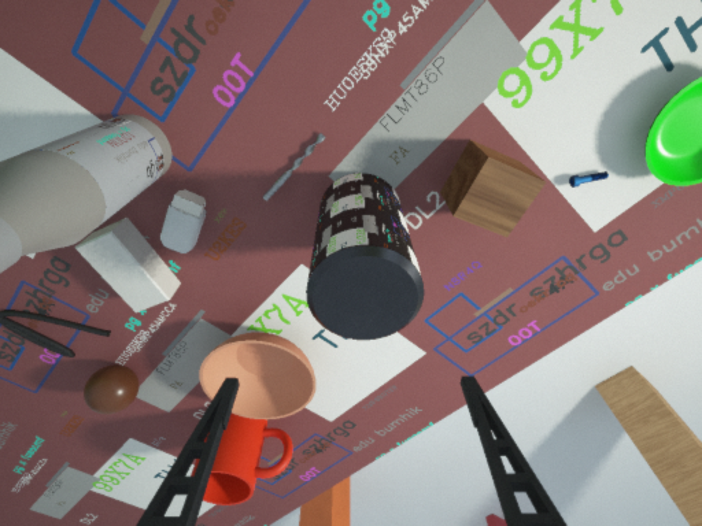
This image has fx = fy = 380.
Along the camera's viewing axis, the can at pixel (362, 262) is 19.5 centimeters out.
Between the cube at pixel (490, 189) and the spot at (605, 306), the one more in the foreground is the cube at pixel (490, 189).
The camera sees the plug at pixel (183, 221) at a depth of 29.5 centimeters.
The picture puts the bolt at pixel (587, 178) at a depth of 29.1 centimeters.
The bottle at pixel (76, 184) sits 18.9 centimeters from the camera.
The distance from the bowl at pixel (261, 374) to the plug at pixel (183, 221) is 19.4 centimeters.
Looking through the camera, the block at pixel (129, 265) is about 30.7 centimeters away.
